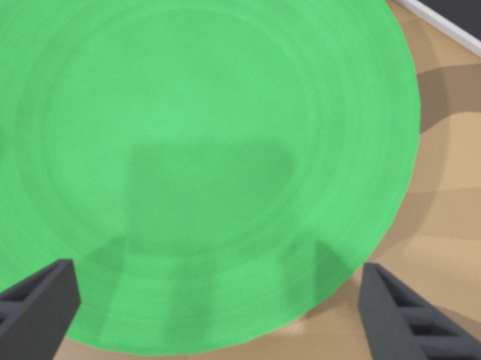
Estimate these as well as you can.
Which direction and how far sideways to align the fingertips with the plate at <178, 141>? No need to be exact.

Left 3 centimetres

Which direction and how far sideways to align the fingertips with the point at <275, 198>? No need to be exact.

Right 2 centimetres

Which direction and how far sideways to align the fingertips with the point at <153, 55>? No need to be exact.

Left 5 centimetres

